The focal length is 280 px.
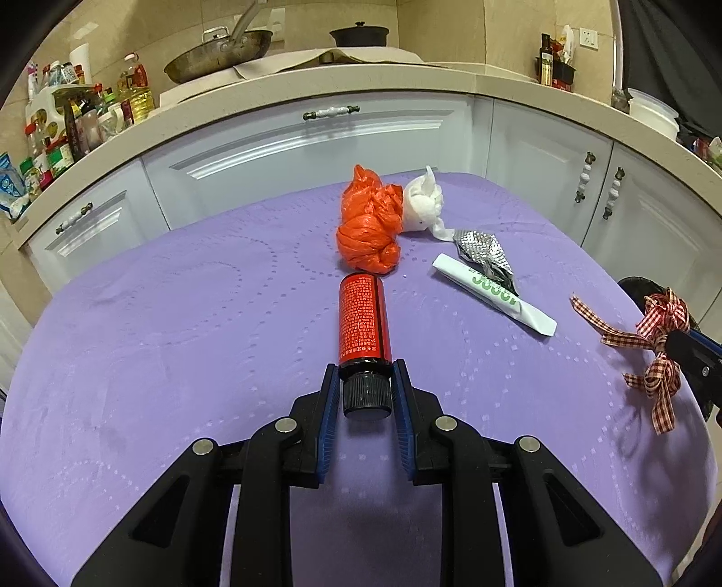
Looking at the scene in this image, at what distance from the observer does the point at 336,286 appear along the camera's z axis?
0.655 ft

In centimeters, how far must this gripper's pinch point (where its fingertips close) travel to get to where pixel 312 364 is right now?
3.8

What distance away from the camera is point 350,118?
19.57 inches

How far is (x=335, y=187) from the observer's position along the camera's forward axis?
32.8 cm

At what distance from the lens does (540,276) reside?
0.192 metres

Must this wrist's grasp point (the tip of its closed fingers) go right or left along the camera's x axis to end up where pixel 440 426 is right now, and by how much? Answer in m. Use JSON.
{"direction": "right", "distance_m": 0.023}

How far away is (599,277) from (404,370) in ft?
0.748

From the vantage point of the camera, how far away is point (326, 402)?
91mm

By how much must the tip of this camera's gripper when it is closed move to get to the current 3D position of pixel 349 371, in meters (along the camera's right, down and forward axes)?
(-0.006, -0.007, -0.017)

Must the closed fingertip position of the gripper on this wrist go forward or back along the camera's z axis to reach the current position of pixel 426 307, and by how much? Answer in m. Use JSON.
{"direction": "forward", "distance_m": 0.048}

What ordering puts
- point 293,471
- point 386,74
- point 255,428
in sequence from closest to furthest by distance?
point 293,471 → point 255,428 → point 386,74

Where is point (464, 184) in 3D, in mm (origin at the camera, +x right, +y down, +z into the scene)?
(129, -154, 318)

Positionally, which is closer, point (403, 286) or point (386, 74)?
point (403, 286)

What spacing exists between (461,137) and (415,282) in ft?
2.201

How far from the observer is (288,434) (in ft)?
0.239

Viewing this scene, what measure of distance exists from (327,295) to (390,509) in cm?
14.0

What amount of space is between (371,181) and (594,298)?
0.696 feet

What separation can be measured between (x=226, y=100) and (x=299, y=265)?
0.410 m

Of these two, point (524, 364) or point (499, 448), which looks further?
point (524, 364)

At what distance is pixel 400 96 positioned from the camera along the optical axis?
493 millimetres

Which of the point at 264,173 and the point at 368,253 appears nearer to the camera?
the point at 368,253

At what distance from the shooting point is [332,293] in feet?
0.637

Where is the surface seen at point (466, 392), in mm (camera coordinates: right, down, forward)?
(54, 47, 136)

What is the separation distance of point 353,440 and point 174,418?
110 millimetres

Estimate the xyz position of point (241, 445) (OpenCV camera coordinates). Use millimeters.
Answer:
(-38, 44, 72)

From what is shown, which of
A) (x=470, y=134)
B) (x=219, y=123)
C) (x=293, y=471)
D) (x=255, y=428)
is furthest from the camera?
(x=470, y=134)

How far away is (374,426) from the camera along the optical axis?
0.128 metres
